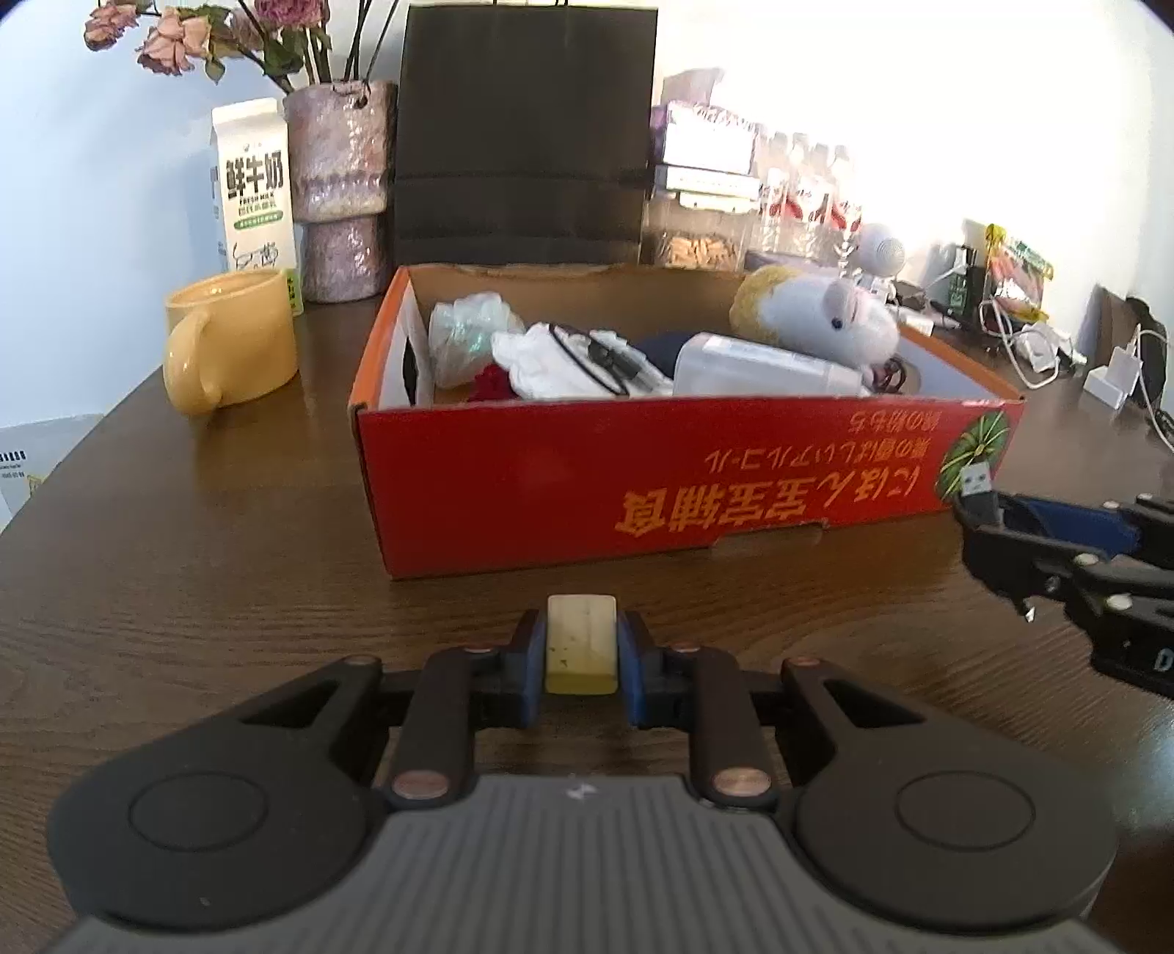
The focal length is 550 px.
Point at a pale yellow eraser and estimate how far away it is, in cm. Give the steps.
Location: (580, 624)
Edges: (581, 594), (581, 694)
Apparent size = 694 - 594 = 100 px
Actual size ≈ 2.7 cm
Depth = focal length · actual size / apparent size = 550 · 2.7 / 100 = 14.8 cm
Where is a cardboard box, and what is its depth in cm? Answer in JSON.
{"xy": [503, 485], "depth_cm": 18.1}
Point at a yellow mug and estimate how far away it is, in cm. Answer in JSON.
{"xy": [230, 343], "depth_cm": 29.1}
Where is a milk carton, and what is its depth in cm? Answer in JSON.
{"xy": [250, 137], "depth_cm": 36.3}
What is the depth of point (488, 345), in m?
0.309
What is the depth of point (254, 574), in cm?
19.6
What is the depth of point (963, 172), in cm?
60.5
